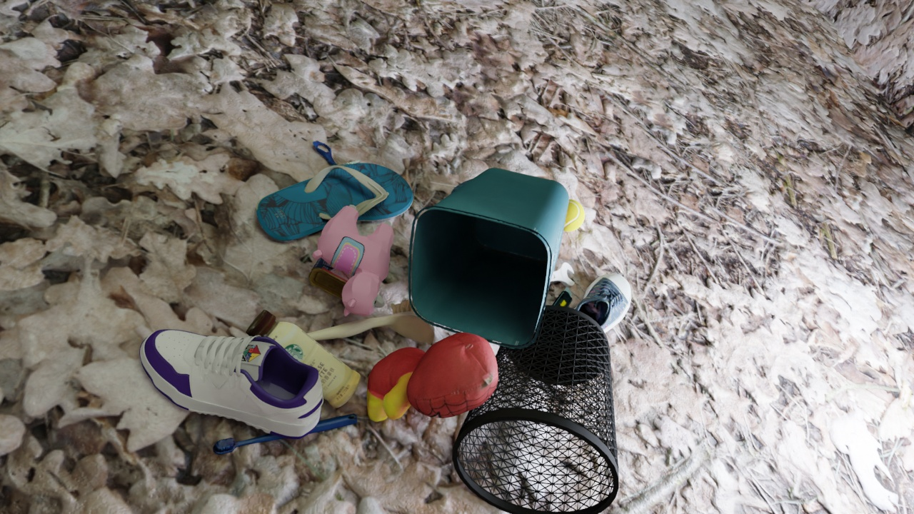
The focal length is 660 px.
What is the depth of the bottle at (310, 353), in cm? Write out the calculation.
Opposite edges: (257, 315), (352, 396)
Real size across the view ≈ 16.9 cm
Apparent size = √((352 − 257)² + (396 − 315)²) = 125 px
Distance from the camera = focal length × real size ÷ apparent size = 660 × 16.9 ÷ 125 = 89.2 cm
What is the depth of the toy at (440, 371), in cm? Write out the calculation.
Opposite edges: (366, 399), (497, 363)
Real size across the view ≈ 18.1 cm
Apparent size = √((497 − 366)² + (399 − 363)²) = 136 px
Distance from the camera = focal length × real size ÷ apparent size = 660 × 18.1 ÷ 136 = 87.8 cm
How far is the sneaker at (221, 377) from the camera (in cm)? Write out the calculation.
Opposite edges: (140, 349), (323, 400)
Real size across the view ≈ 23.7 cm
Apparent size = √((323 − 140)² + (400 − 349)²) = 190 px
Distance from the camera = focal length × real size ÷ apparent size = 660 × 23.7 ÷ 190 = 82.3 cm
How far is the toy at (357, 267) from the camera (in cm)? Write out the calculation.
Opposite edges: (382, 222), (347, 315)
Real size across the view ≈ 14.6 cm
Apparent size = √((382 − 347)² + (315 − 222)²) = 99 px
Distance from the camera = focal length × real size ÷ apparent size = 660 × 14.6 ÷ 99 = 97.3 cm
